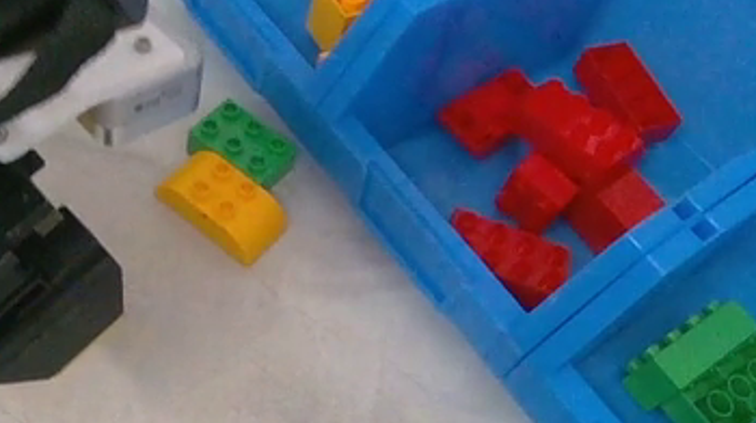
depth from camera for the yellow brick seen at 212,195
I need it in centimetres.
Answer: 42.0 centimetres
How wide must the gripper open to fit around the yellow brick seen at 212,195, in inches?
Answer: 1.4 inches
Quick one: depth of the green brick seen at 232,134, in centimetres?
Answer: 44.0 centimetres
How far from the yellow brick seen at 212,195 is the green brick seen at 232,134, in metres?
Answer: 0.039 metres
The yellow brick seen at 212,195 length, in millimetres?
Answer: 59 millimetres
